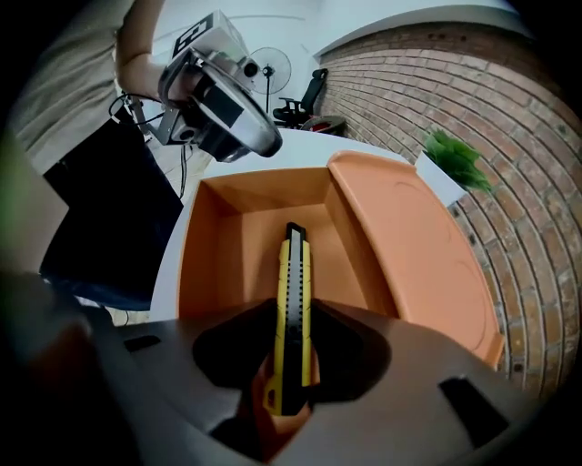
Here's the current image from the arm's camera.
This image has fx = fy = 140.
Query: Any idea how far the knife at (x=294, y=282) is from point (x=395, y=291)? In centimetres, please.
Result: 7.3
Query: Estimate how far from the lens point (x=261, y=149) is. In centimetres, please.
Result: 10.5
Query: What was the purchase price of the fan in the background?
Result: The photo cannot show its price.
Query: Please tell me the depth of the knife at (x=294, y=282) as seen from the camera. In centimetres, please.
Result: 10.8
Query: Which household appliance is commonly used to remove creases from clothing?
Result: A clothes iron
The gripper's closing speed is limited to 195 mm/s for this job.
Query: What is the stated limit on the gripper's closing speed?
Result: 195 mm/s
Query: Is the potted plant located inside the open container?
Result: No, it is outside the container.
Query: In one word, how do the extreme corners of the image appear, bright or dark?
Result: Dark
